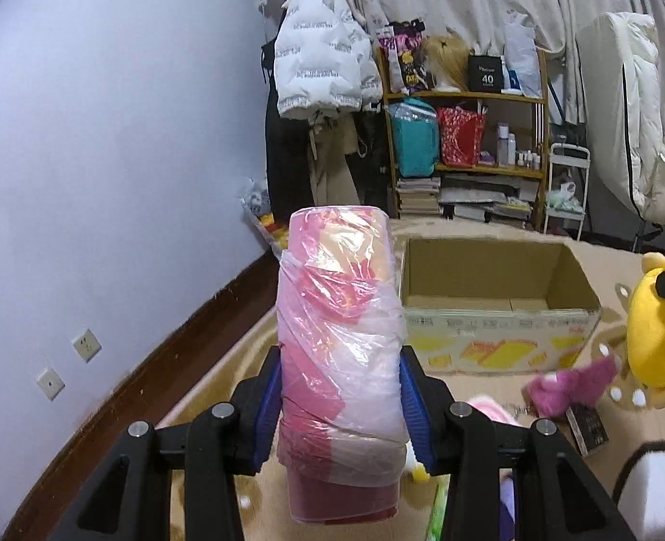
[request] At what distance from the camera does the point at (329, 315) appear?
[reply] 107 millimetres
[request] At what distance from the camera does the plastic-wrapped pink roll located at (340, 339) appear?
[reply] 103 millimetres
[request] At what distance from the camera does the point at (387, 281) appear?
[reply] 111 millimetres
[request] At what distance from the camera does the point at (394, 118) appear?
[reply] 1062 millimetres
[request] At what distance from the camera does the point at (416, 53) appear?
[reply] 927 millimetres
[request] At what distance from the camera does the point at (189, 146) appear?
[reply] 985 millimetres
